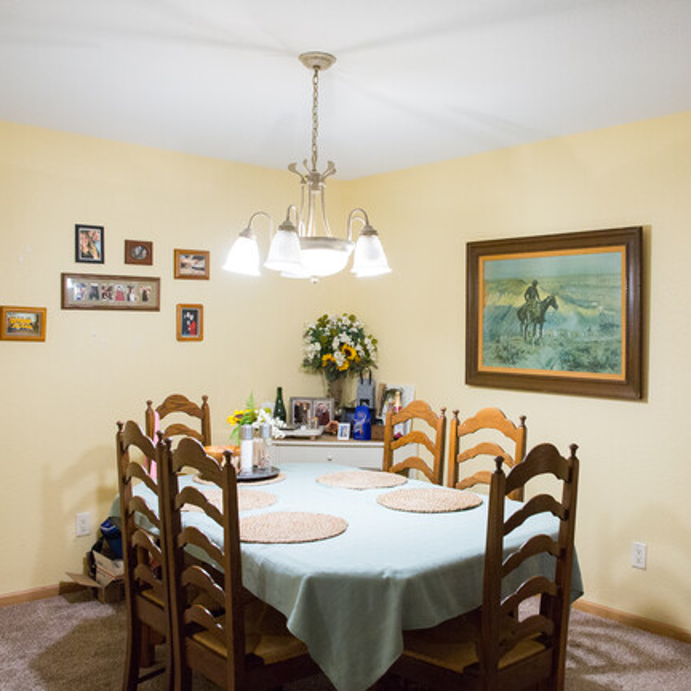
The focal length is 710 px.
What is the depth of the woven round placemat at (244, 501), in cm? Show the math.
Opposite edges: (187, 505), (273, 504)
True span ≈ 31.4 cm
Span in pixels = √((273 − 187)² + (505 − 504)²) = 86 px
Depth = focal length × true span / span in pixels = 710 × 31.4 / 86 = 259.2 cm
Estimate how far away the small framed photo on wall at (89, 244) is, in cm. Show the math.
Opposite edges: (89, 224), (89, 264)
True span ≈ 20.3 cm
Span in pixels = 264 − 224 = 40 px
Depth = focal length × true span / span in pixels = 710 × 20.3 / 40 = 360.3 cm
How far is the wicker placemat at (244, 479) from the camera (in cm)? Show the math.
Opposite edges: (192, 481), (284, 478)
True span ≈ 38.0 cm
Span in pixels = √((284 − 192)² + (481 − 478)²) = 92 px
Depth = focal length × true span / span in pixels = 710 × 38.0 / 92 = 293.3 cm
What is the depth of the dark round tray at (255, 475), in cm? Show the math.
Opposite edges: (236, 479), (279, 471)
True span ≈ 17.7 cm
Span in pixels = √((279 − 236)² + (479 − 471)²) = 44 px
Depth = focal length × true span / span in pixels = 710 × 17.7 / 44 = 285.6 cm
